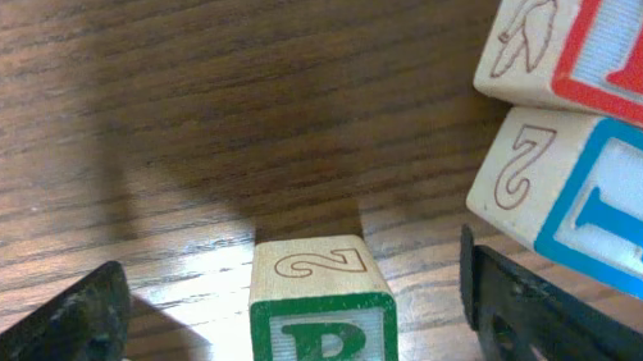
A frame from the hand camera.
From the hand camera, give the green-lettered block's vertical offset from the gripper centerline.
0.7 centimetres up
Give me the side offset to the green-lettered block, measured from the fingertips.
0.8 centimetres right
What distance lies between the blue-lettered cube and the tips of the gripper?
6.8 centimetres
